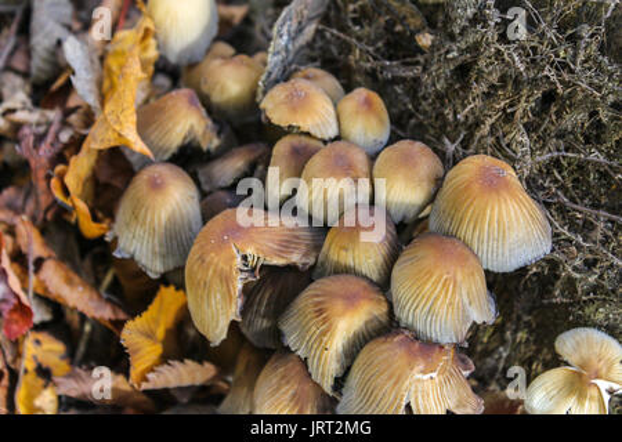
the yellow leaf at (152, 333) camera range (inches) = 9.3
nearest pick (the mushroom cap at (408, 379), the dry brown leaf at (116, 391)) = mushroom cap
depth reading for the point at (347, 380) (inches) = 8.0
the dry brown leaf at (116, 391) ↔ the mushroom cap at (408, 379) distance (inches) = 3.1
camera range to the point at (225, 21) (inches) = 11.5
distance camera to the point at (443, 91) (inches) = 9.2
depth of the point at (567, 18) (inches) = 8.4
